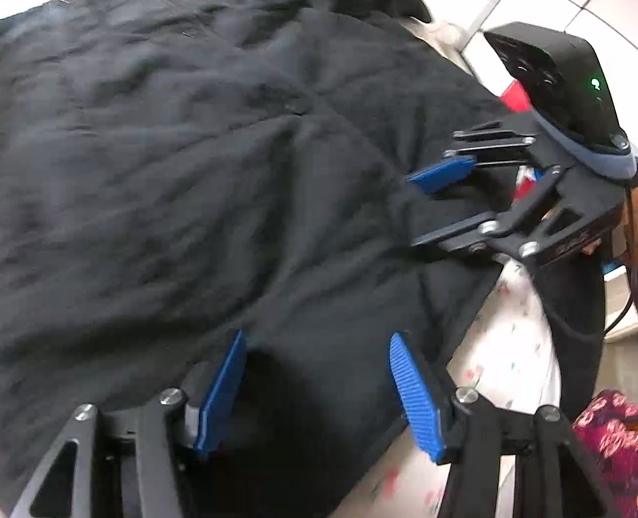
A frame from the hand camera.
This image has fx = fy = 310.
How far is the large black quilted coat near (169, 156) from where the picture was taken in metres?
Answer:
About 0.171 m
From the camera, how far is the point at (351, 204) in metres?
Answer:
About 0.198 m
camera distance: the point at (424, 266) less than the point at (349, 140)? Reply YES or NO.
Answer:
YES
Is the point at (456, 245) further away from the camera than the point at (278, 21)? Reply YES or NO.
Answer:
NO
Need the closer of the point at (132, 336) and the point at (292, 27) to the camera.
Answer:
The point at (132, 336)
